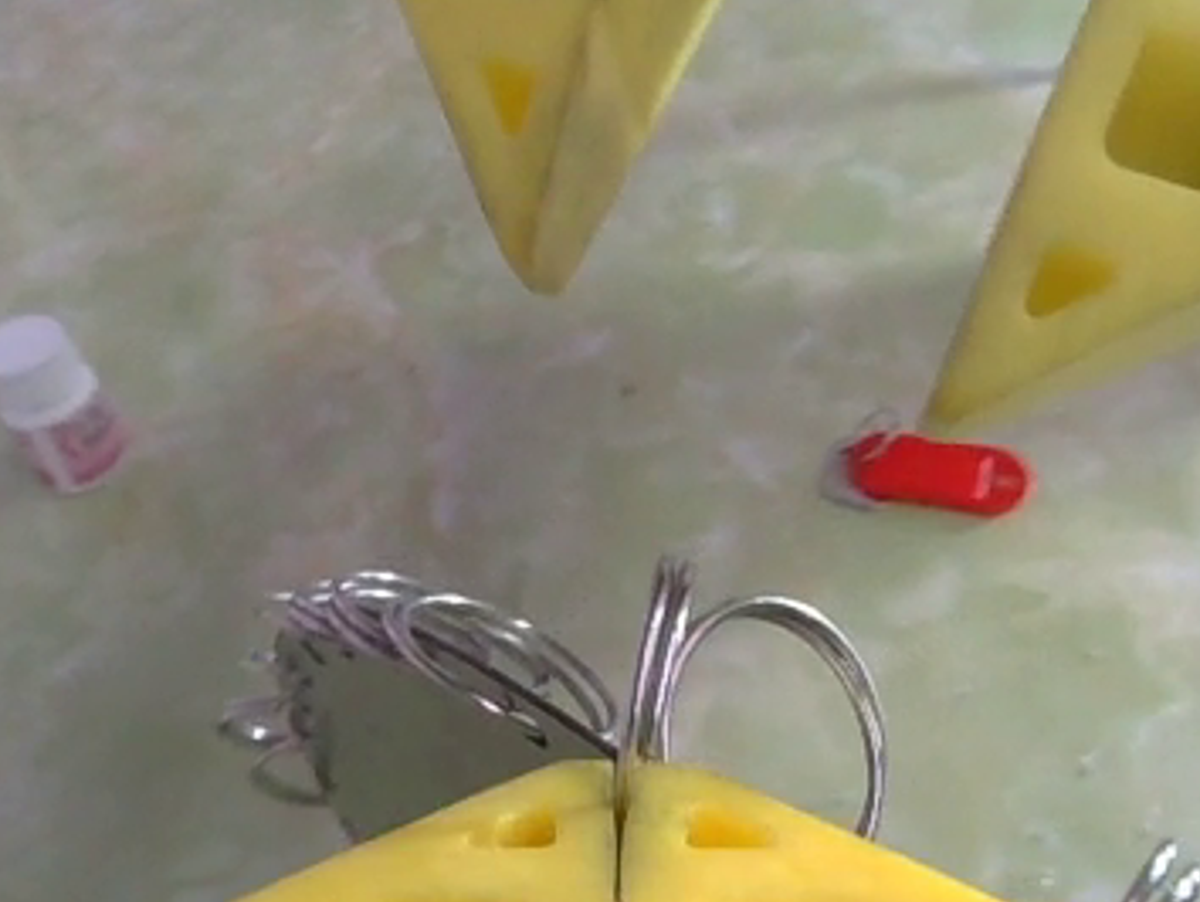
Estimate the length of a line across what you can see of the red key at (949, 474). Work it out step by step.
Actual size ≈ 5.4 cm
Edge pixels: (832, 461), (1031, 484)
Size in the image = sqrt((1031 - 832)^2 + (484 - 461)^2) = 200 px
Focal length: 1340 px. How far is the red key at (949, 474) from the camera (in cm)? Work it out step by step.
Depth = focal length * actual size / size in the image = 1340 * 5.4 / 200 = 36.2 cm
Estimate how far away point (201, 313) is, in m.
0.463
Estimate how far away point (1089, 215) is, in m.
0.096
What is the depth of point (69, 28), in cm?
63.3
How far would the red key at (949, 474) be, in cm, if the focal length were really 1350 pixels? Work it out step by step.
Depth = focal length * actual size / size in the image = 1350 * 5.4 / 200 = 36.5 cm
